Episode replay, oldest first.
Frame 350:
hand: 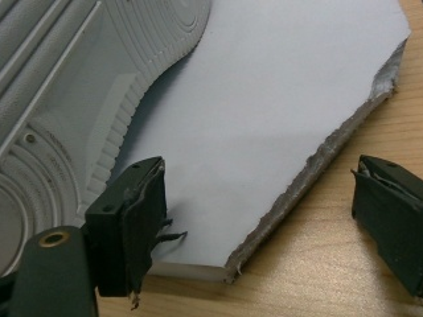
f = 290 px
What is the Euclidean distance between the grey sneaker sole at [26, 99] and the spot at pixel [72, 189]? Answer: 3.3 cm
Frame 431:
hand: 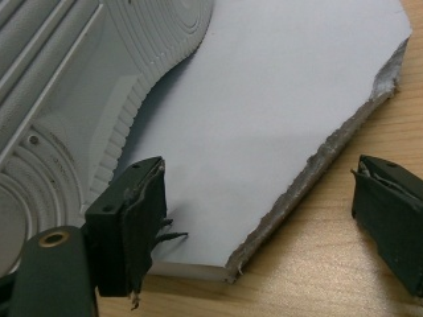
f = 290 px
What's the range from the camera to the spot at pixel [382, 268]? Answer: 9.0 cm
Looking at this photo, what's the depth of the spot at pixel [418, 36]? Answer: 14.7 cm
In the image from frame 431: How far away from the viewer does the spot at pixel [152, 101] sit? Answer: 16.8 cm
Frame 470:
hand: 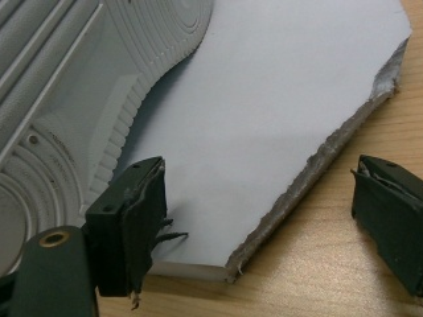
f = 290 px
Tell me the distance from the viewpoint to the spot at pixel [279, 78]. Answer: 13.8 cm
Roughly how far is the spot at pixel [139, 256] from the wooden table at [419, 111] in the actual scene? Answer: 12.7 cm
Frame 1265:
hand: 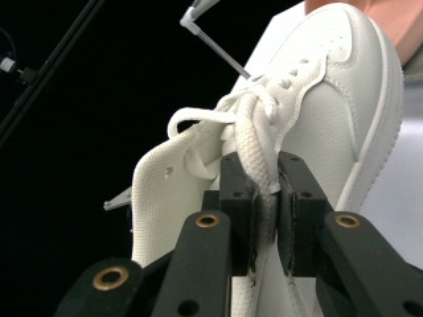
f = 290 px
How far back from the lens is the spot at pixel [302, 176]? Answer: 8.5 cm
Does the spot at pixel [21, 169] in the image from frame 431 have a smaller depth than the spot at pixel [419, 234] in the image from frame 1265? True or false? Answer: True
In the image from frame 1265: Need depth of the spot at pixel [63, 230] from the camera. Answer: 115.2 cm
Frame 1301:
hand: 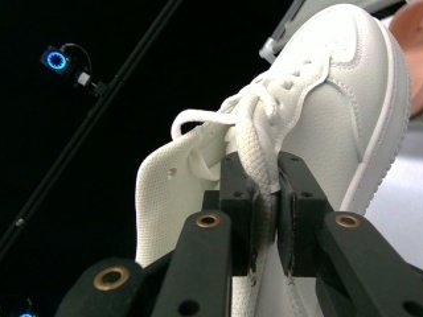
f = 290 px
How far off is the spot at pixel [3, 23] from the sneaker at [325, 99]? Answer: 120.8 cm
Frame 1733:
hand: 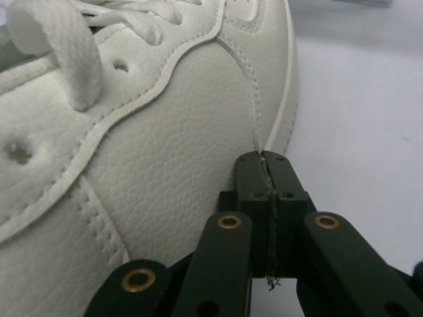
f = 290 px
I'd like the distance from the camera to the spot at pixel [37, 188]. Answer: 6.5 cm
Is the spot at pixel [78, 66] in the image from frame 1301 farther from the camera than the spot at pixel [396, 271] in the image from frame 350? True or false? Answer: True
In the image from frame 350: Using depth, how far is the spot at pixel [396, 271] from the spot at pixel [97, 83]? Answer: 11.8 cm
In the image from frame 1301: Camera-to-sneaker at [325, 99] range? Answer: 13.1 cm
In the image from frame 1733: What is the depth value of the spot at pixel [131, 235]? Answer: 7.6 cm
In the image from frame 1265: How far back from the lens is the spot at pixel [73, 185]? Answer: 114.3 cm
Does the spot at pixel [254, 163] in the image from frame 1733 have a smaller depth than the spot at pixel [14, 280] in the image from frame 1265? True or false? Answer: True
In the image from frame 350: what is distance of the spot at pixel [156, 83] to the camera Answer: 17.6 cm
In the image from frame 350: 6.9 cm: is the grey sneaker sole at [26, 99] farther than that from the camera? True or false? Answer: True
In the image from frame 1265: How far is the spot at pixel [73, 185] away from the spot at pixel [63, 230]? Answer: 17.9 cm
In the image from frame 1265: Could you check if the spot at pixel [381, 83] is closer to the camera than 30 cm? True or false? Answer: True
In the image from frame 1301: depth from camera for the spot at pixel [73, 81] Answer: 108.0 cm
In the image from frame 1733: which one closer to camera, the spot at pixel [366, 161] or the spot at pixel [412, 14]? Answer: The spot at pixel [366, 161]
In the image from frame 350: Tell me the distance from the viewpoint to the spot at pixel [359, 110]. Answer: 10.9 cm
